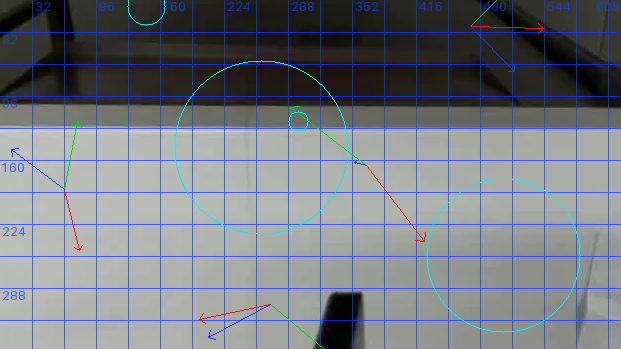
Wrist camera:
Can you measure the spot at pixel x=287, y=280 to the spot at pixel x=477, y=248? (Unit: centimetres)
11
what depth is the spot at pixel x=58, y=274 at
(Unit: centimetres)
43
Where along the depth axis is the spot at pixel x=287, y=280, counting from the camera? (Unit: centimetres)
44
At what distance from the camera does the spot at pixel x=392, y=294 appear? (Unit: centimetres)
44
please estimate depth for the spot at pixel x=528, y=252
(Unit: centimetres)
43
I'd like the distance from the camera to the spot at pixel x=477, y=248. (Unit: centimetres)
43
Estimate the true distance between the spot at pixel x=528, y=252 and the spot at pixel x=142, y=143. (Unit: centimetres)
23
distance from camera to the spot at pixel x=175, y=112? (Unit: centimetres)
41
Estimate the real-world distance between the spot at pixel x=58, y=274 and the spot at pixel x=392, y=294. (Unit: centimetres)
19
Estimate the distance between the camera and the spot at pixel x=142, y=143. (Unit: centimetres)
40
